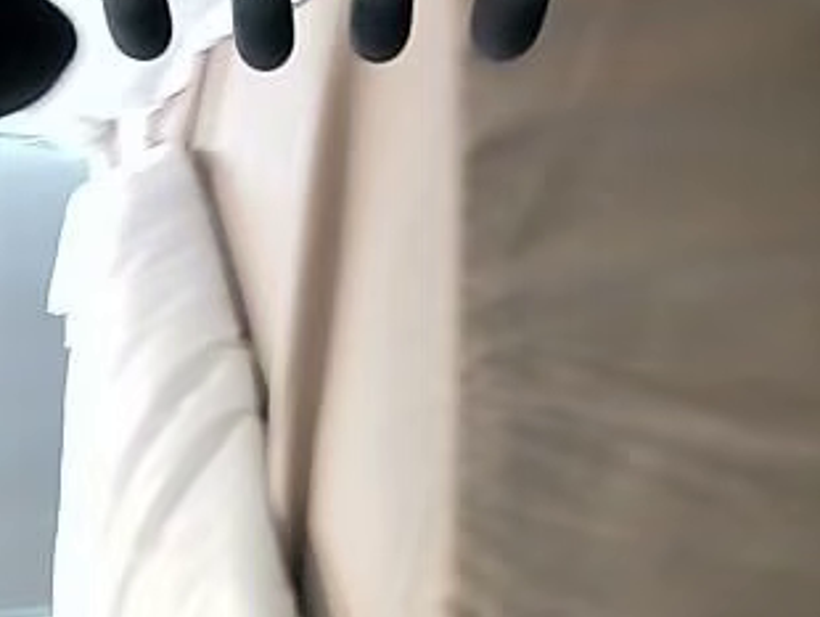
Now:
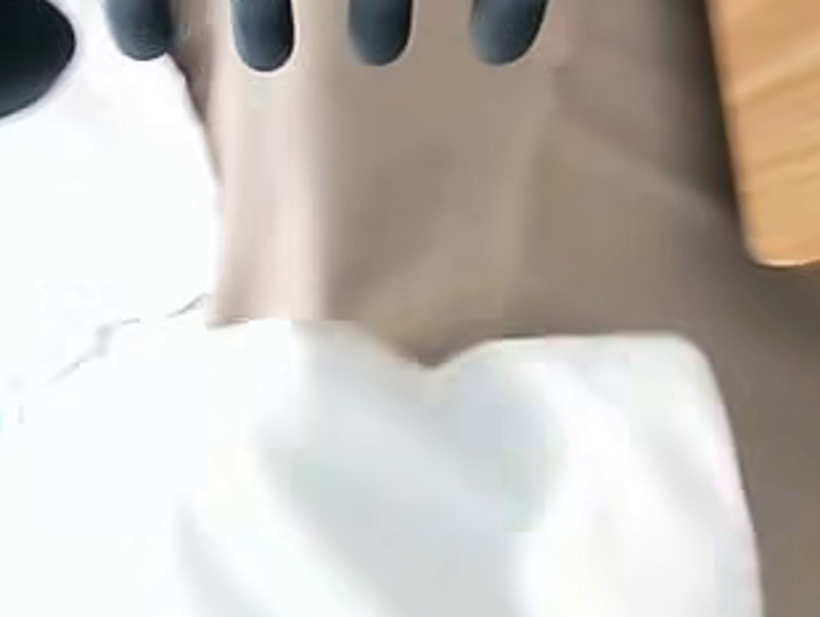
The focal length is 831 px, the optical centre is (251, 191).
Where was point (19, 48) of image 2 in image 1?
on the gripper
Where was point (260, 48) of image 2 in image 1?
on the gripper
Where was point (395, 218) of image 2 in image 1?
out of view
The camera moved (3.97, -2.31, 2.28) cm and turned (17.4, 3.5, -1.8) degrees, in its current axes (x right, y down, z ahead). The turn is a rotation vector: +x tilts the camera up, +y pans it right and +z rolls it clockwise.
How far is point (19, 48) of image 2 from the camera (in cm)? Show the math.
In image 1: it moves with the camera, so can't triangulate
Estimated depth ≈ 6.4 cm
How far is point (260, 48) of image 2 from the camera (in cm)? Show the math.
In image 1: it moves with the camera, so can't triangulate
Estimated depth ≈ 17.7 cm
